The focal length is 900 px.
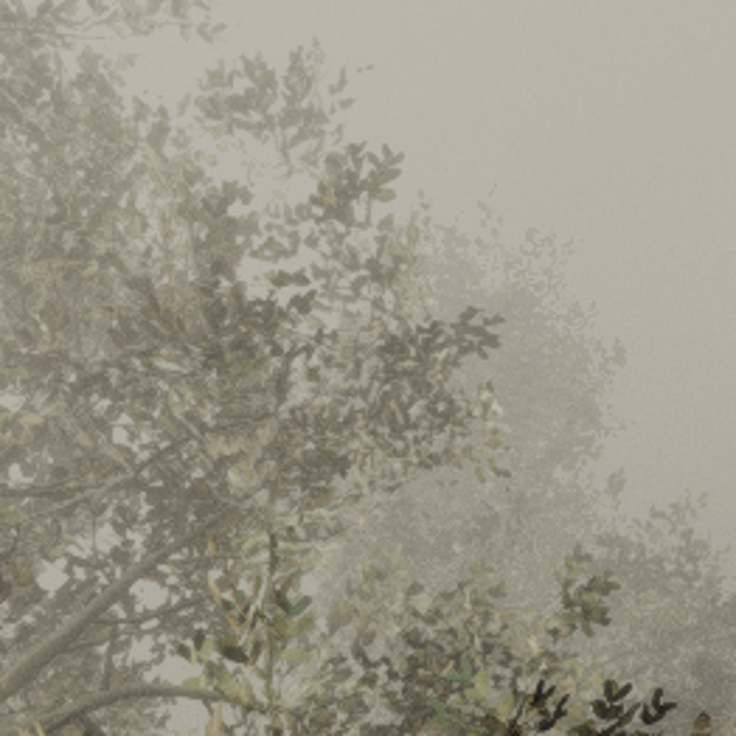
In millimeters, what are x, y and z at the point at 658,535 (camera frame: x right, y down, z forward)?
(6444, 3717, 18755)

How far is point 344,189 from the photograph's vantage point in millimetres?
7966

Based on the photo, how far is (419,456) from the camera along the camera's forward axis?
324 inches

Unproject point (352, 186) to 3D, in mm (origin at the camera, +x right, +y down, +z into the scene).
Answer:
(-65, -1545, 8214)

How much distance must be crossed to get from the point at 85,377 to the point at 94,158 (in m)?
2.65

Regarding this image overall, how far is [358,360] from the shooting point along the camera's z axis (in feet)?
29.8

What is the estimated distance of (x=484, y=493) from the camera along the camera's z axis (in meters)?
25.9

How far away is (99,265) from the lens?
822 centimetres

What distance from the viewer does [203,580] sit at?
28.3 ft

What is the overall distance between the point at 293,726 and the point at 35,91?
581 centimetres

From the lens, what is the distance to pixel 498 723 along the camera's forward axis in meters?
5.89

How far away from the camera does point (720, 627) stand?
1801cm

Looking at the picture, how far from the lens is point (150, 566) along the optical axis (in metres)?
8.35

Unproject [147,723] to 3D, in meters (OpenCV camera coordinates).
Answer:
(-2.46, 4.13, 10.39)
